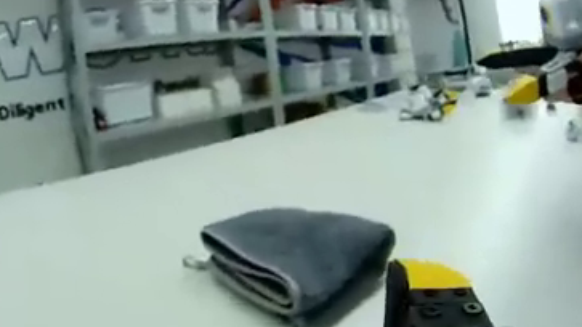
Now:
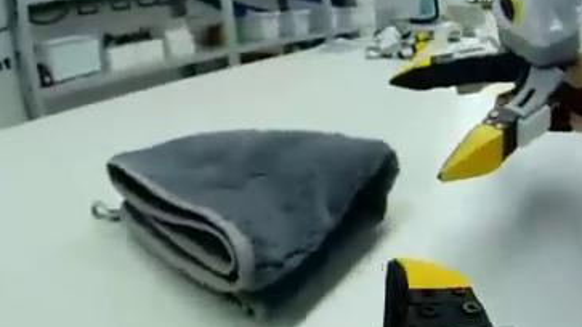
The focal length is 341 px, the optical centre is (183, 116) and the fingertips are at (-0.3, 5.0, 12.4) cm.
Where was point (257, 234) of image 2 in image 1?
[303, 281]
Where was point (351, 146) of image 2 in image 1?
[364, 227]
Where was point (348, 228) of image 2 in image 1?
[365, 278]
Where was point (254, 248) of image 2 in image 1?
[301, 289]
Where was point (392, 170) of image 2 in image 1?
[391, 242]
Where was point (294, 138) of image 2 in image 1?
[328, 219]
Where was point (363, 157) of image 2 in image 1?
[371, 235]
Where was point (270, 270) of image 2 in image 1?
[310, 301]
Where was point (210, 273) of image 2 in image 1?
[275, 304]
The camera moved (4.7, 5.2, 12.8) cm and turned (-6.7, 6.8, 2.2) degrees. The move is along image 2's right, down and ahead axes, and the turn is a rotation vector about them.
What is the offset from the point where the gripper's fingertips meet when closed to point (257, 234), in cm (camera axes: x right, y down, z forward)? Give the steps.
Match in image 1: (303, 281)
Lens distortion: too large to triangulate
Depth ≈ 17.2 cm
Right of the camera ≈ 4.0 cm
Down from the camera ≈ 6.4 cm
Offset = (right, down, depth) − fingertips = (4.0, 6.4, 17.2) − (-0.3, 5.0, 12.4) = (4.3, 1.4, 4.8) cm
Between the fingers? no
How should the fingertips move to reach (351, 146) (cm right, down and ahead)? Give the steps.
Match in image 1: (364, 227)
Lens distortion: too large to triangulate
Depth ≈ 22.4 cm
Right of the camera ≈ 12.1 cm
Down from the camera ≈ 2.2 cm
Offset = (right, down, depth) − fingertips = (12.1, 2.2, 22.4) − (-0.3, 5.0, 12.4) = (12.4, -2.8, 10.0) cm
Between the fingers? no
